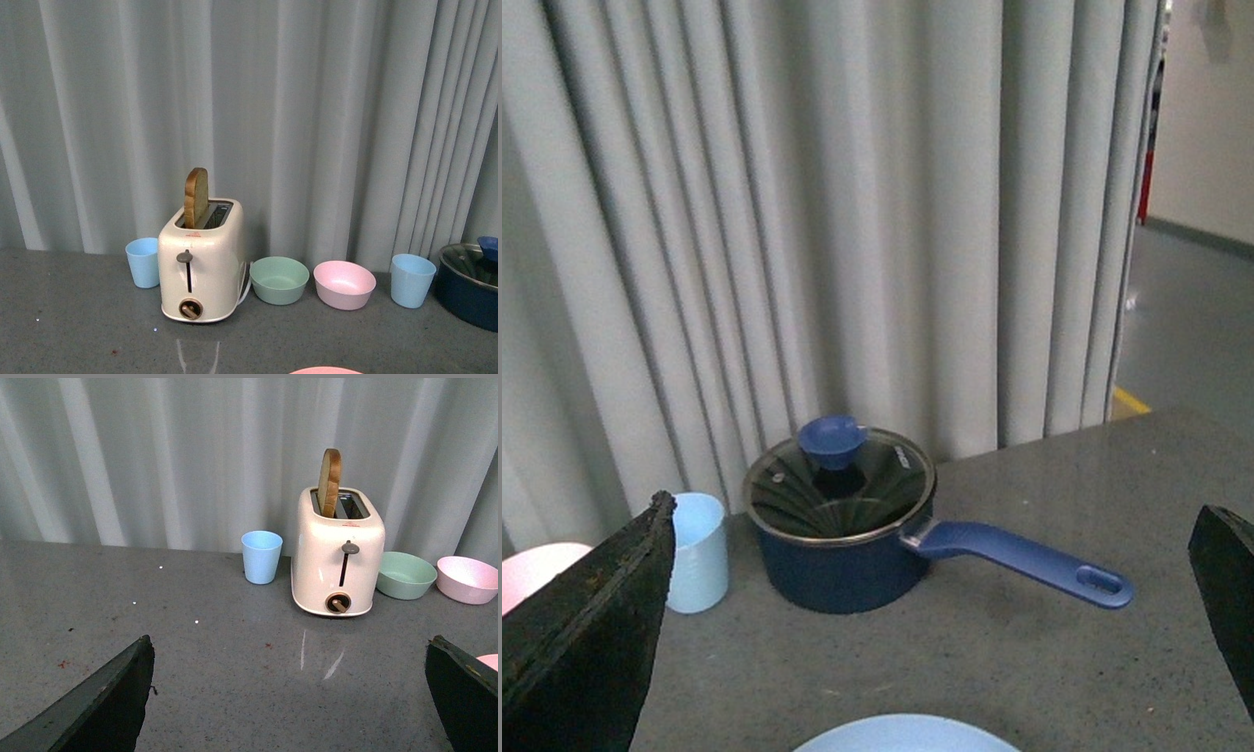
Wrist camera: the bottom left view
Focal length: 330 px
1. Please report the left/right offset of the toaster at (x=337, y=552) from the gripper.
108 millimetres to the right
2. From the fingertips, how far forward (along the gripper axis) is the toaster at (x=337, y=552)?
360 millimetres
